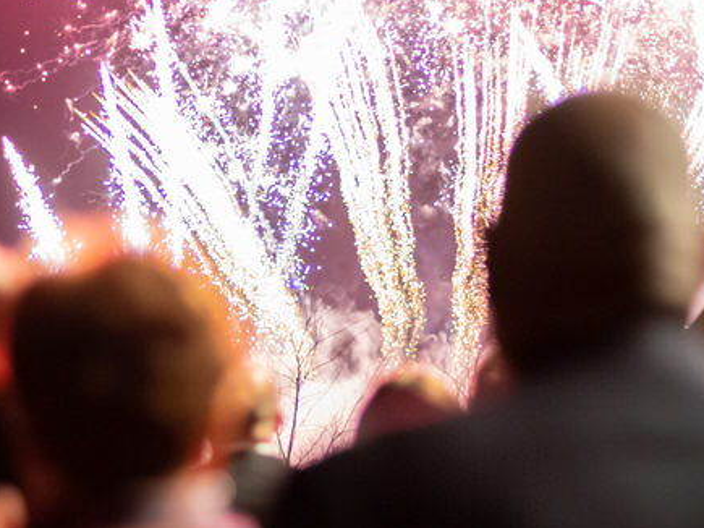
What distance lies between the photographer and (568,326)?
188cm

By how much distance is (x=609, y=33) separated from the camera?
28.7m

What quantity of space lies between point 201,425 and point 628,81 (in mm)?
27668

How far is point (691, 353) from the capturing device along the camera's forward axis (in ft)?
6.19

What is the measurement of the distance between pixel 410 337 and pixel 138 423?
164 ft

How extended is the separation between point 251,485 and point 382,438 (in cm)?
137

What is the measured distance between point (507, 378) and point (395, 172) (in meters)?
29.4

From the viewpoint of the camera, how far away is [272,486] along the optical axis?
10.1ft

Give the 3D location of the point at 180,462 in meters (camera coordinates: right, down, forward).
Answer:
(-0.23, 0.27, 2.10)

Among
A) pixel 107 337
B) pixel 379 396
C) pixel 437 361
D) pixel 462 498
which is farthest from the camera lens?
pixel 437 361

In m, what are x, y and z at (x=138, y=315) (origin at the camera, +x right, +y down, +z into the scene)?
(-0.29, 0.07, 2.08)

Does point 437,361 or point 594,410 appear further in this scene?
point 437,361

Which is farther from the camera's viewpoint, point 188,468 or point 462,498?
point 188,468

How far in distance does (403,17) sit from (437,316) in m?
27.0

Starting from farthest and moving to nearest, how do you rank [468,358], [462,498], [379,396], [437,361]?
1. [437,361]
2. [468,358]
3. [379,396]
4. [462,498]

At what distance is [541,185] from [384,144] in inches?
1078

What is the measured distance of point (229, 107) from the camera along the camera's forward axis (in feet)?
109

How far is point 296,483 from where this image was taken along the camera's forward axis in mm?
1725

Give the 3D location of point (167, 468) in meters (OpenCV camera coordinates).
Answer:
(-0.25, 0.28, 2.08)

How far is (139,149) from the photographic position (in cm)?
3115

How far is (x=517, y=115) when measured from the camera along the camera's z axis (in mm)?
26460

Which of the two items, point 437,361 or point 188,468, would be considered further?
point 437,361

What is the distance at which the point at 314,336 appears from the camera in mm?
62022
